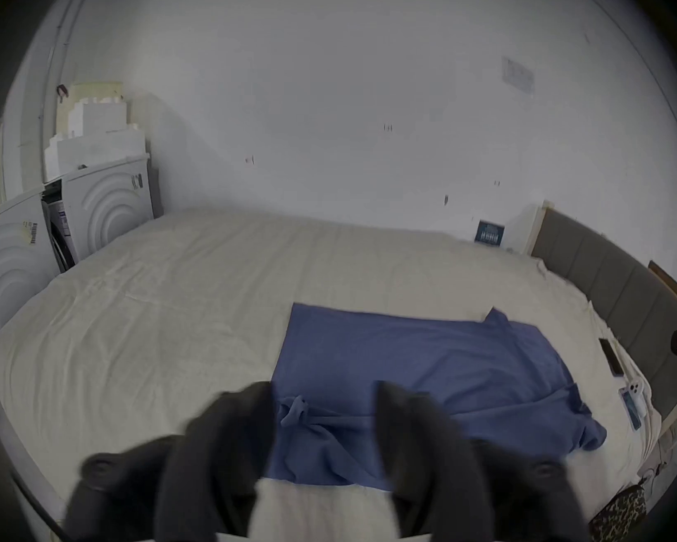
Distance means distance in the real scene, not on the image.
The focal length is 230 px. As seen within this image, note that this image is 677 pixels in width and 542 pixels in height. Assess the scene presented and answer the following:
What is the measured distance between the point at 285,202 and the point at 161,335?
912mm

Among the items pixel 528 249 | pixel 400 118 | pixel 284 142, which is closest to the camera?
pixel 400 118

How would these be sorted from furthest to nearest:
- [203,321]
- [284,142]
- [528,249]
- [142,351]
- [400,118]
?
[528,249], [284,142], [400,118], [203,321], [142,351]

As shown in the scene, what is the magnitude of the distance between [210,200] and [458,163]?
1.306 metres

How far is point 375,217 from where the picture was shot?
113.9cm

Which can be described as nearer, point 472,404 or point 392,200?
point 472,404

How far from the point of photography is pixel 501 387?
0.336 metres

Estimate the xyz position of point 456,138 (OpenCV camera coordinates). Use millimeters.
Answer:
(569, -636, 924)

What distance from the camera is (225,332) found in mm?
391

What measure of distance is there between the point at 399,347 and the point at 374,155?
0.900 metres

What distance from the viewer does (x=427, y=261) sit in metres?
0.778

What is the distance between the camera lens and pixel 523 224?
1076mm

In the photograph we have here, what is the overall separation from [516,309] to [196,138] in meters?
1.575

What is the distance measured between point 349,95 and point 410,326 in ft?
3.276

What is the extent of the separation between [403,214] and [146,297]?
1095 mm

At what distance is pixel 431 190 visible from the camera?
105.5 cm

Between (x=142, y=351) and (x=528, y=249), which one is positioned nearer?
(x=142, y=351)

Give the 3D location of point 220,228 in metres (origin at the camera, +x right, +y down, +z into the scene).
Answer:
(-0.470, -0.175, 0.853)

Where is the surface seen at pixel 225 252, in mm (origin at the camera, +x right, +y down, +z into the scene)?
(-351, -61, 671)

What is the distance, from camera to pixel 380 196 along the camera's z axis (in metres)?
1.089

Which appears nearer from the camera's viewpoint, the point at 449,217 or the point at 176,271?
the point at 176,271

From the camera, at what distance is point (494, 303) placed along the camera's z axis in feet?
1.912

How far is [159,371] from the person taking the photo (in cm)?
28.4
